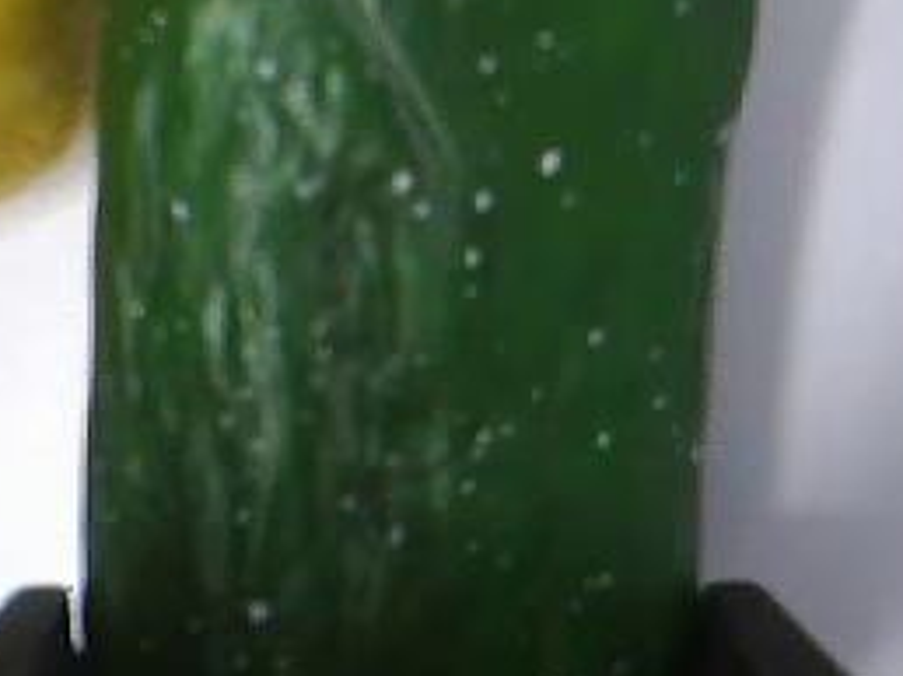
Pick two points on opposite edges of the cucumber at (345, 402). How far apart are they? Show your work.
Real span: about 3.8 cm
Edges: (92, 387), (697, 424)
Apparent span = sqrt((697 - 92)^2 + (424 - 387)^2) = 606 px
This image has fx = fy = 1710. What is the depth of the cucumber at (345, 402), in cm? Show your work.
Depth = focal length * real span / apparent span = 1710 * 3.8 / 606 = 10.7 cm
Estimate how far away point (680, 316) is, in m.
0.106
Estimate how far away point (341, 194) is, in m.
0.097
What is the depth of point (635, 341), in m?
0.103
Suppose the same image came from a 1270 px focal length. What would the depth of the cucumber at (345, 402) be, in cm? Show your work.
Depth = focal length * real span / apparent span = 1270 * 3.8 / 606 = 8.0 cm
